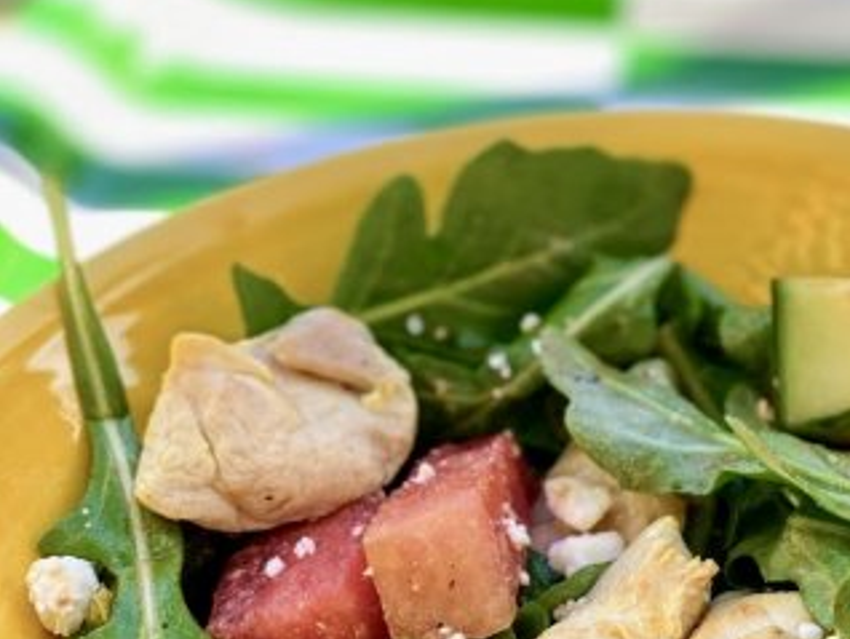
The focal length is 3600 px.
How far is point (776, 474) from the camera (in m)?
0.43
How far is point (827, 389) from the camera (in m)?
0.45
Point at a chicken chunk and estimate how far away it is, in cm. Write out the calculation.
Location: (276, 423)
Edges: (137, 471), (410, 380)
Apparent span = √((410 − 137)² + (471 − 380)²) = 288 px
Real span ≈ 3.6 cm
Distance from the camera = focal length × real span / apparent span = 3600 × 3.6 / 288 = 45.0 cm
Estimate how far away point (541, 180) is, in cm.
47.9
